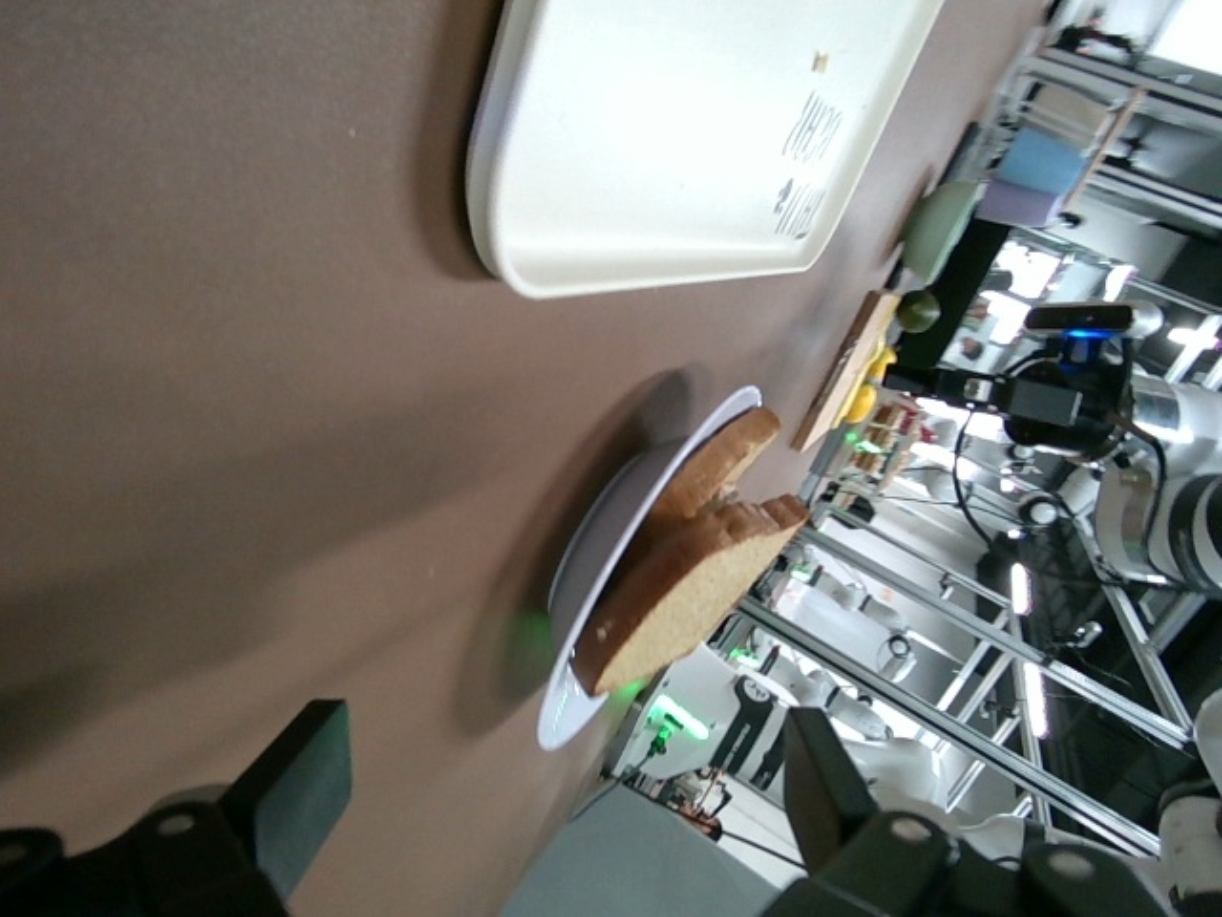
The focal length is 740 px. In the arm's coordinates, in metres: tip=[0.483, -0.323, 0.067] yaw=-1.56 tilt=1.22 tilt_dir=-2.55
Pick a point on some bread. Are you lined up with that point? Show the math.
Bread: pixel (669, 602)
Going straight down, the gripper lands at: (320, 576)
Offset right in the picture ≈ 0.092 m
Offset up in the picture ≈ -0.132 m
Picture right, in the arm's axes = (cos(yaw), sin(yaw)) = (cos(-1.56), sin(-1.56)) = (0.011, -1.000)
Picture up, in the arm's axes = (-sin(yaw), cos(yaw)) = (1.000, 0.011)
Move = offset right × picture right + offset up × picture up = 0.092 × (0.011, -1.000) + (-0.132) × (1.000, 0.011) = (-0.131, -0.093) m
New position = tip + move = (0.483, -0.323) + (-0.131, -0.093) = (0.352, -0.416) m
Length of the move = √((-0.131)² + (-0.093)²) = 0.161 m
Lined up (within 0.02 m)? 0.161 ≥ 0.02, so no
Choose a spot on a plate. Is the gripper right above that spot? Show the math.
Plate: pixel (613, 520)
Going straight down, the gripper lands at: (320, 576)
Offset right in the picture ≈ 0.103 m
Offset up in the picture ≈ -0.110 m (measured parallel to the ground, though from here the point appears above the landing spot)
Picture right, in the arm's axes = (cos(yaw), sin(yaw)) = (cos(-1.56), sin(-1.56)) = (0.011, -1.000)
Picture up, in the arm's axes = (-sin(yaw), cos(yaw)) = (1.000, 0.011)
Move = offset right × picture right + offset up × picture up = 0.103 × (0.011, -1.000) + (-0.110) × (1.000, 0.011) = (-0.109, -0.104) m
New position = tip + move = (0.483, -0.323) + (-0.109, -0.104) = (0.374, -0.427) m
Length of the move = √((-0.109)² + (-0.104)²) = 0.151 m
Lined up (within 0.02 m)? 0.151 ≥ 0.02, so no
